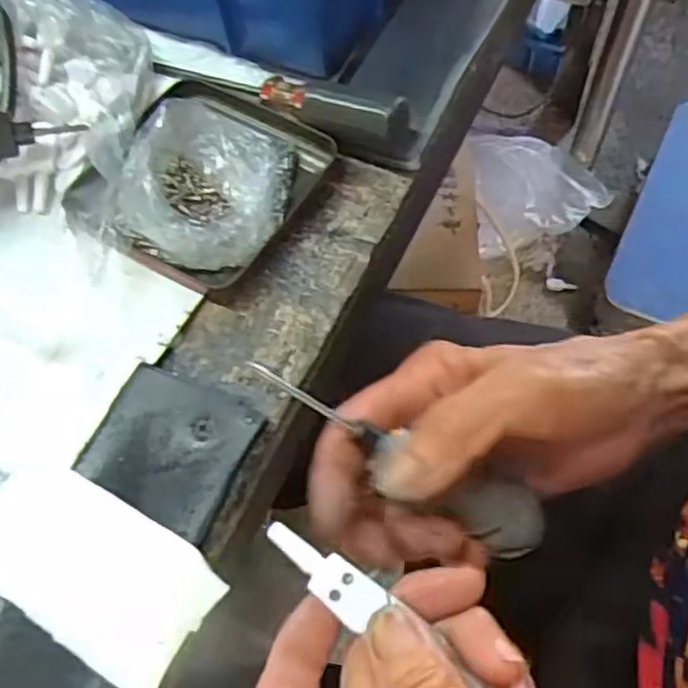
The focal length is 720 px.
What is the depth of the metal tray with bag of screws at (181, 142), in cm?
32.9
